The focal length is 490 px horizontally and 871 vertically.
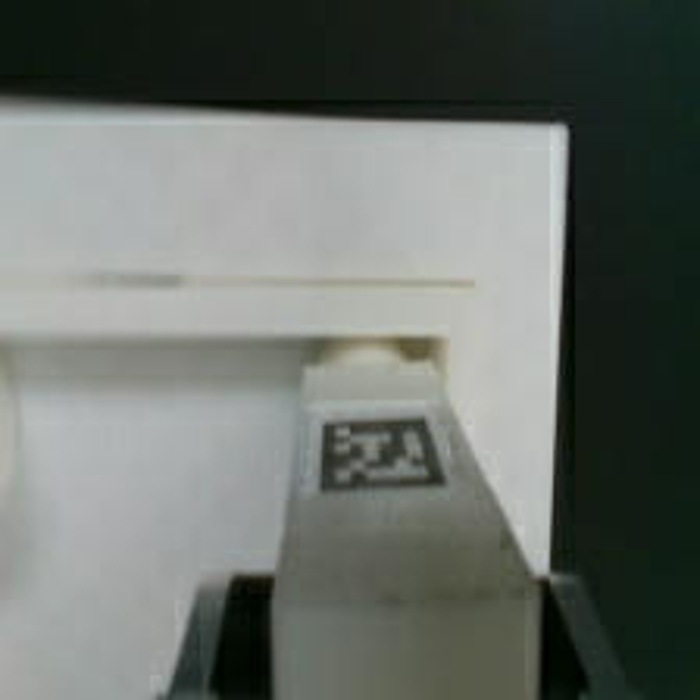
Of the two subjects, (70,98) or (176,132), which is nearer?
(176,132)

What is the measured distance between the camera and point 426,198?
0.111 meters

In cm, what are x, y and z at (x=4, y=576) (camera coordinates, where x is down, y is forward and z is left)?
(3.9, 14.6, 10.4)

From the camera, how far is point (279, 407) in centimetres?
14.1

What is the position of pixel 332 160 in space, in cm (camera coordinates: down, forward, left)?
(-2.3, 10.9, 0.5)

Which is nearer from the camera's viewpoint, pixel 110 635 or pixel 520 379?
pixel 520 379

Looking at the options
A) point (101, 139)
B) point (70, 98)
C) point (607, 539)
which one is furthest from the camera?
point (607, 539)

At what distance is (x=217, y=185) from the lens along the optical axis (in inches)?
4.29

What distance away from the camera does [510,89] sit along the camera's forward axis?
138 millimetres

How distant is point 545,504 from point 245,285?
0.253ft

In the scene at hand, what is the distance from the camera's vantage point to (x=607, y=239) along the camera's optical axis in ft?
0.471

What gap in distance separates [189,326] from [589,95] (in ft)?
0.370

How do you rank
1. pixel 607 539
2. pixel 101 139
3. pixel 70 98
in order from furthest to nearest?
1. pixel 607 539
2. pixel 70 98
3. pixel 101 139

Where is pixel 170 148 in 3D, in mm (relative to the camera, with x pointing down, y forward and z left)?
(-24, 108, 40)

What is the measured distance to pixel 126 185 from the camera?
10.8cm

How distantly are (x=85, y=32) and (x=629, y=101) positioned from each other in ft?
0.489

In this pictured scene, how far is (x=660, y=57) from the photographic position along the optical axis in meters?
0.138

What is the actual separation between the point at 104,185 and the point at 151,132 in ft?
0.041

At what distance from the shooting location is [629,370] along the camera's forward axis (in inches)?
5.85

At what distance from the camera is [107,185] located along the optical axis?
0.355 feet

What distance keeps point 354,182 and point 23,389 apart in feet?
0.334

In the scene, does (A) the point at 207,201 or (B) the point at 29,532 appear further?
(B) the point at 29,532

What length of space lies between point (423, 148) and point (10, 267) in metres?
0.093
